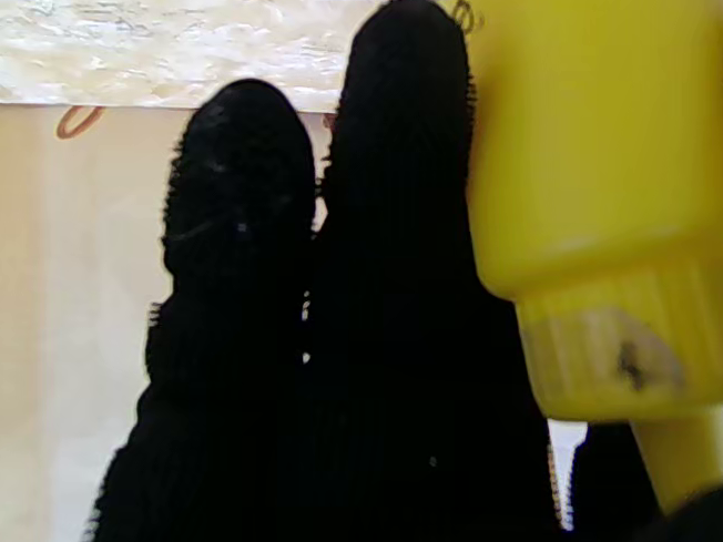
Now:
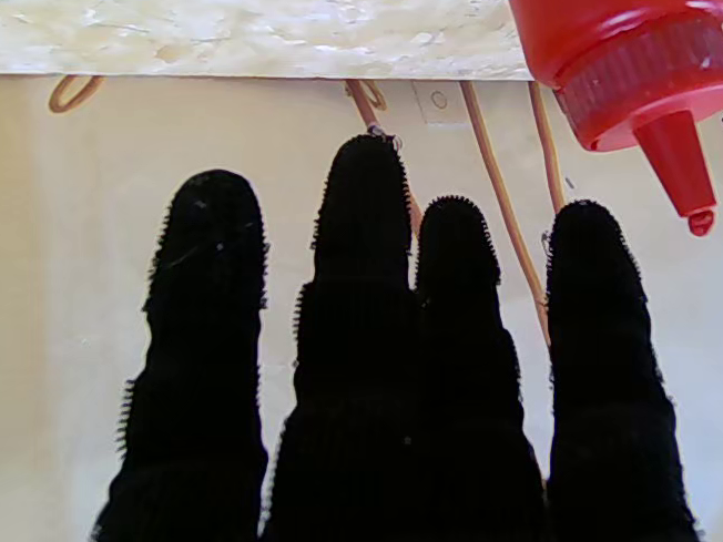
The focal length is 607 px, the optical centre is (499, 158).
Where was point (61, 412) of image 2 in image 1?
[50, 399]
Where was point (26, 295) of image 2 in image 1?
[27, 297]
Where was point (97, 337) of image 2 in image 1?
[84, 336]
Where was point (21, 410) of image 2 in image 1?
[17, 395]
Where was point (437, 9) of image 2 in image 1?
hidden
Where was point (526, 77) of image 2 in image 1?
hidden
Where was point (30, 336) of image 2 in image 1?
[28, 332]
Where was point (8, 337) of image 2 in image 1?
[10, 332]
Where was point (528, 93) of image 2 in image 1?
hidden
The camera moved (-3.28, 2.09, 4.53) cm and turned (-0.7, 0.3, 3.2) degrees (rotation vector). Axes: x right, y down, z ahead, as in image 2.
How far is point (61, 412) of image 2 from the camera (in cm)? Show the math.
In image 1: (50, 399)
Lens distortion: small
Without the rotation = (50, 399) rotated by (0.7, -0.3, -3.2) degrees = (61, 416)
Shift in y = 416 - 412 = 4 px, too small to triangulate
Depth by eye ≈ 24.5 cm
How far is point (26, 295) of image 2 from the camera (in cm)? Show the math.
In image 1: (27, 297)
Lens distortion: small
Without the rotation = (27, 297) rotated by (0.7, -0.3, -3.2) degrees = (32, 316)
Shift in y = 316 - 295 = 21 px
Pixels from centre = 316 - 158 = 158 px
Depth = (focal length · move down - pixels from centre · move ahead) / shift = (607 · 2.09 - 158 · 4.53) / 21 = (1268.63 - 715.74) / 21 = 552.89 / 21 = 26.3 cm
